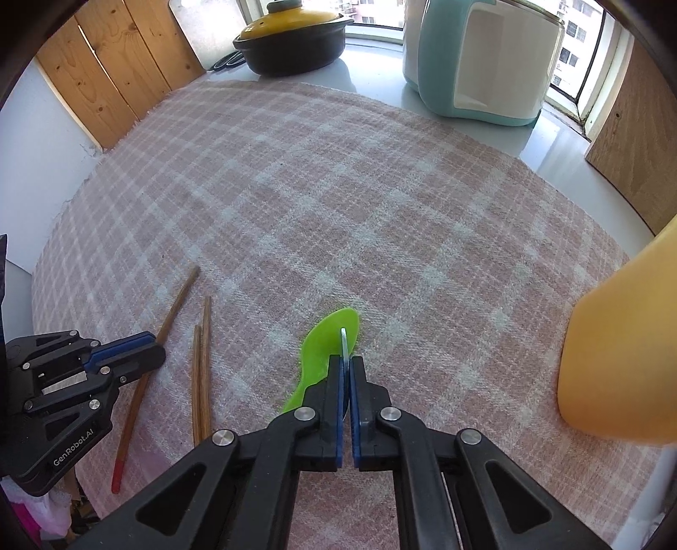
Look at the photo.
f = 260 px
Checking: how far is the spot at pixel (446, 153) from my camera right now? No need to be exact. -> 18 centimeters.
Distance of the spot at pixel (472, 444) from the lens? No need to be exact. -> 6 centimeters.
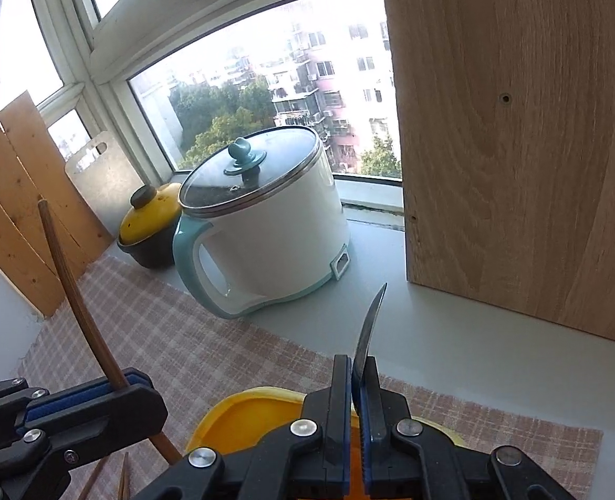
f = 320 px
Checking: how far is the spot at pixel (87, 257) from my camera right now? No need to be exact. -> 65 centimeters.
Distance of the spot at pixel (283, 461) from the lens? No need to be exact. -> 6 centimeters.
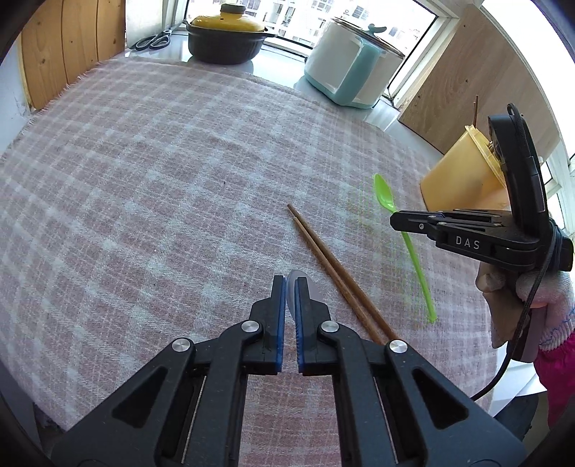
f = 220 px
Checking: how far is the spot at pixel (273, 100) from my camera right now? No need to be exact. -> 30 centimeters.
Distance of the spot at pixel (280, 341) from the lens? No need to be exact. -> 8 centimeters.
